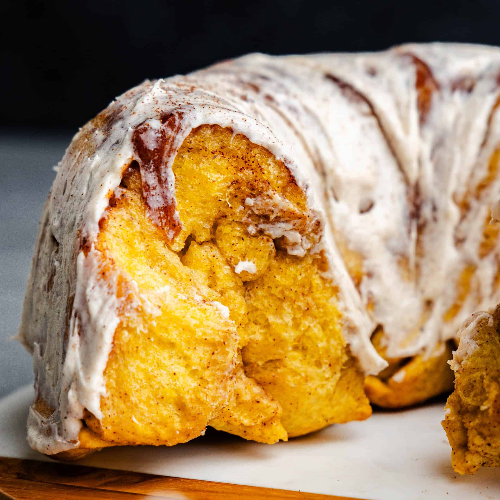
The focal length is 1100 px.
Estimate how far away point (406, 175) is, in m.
0.32
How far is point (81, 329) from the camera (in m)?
0.25
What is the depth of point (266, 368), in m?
0.28
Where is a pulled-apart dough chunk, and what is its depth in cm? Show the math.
Pixel: (220, 309)
Edge pixels: (198, 129), (238, 434)
Size in the image = √((238 − 198)² + (434 − 129)²) = 308 px
Actual size ≈ 7.5 cm
Depth = focal length × actual size ÷ size in the image = 1100 × 7.5 ÷ 308 = 26.8 cm
